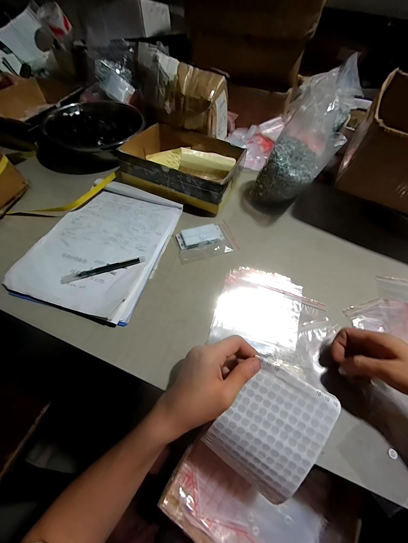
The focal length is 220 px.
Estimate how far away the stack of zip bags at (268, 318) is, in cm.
37.1
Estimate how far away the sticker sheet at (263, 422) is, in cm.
29.4
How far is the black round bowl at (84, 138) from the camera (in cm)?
58.8
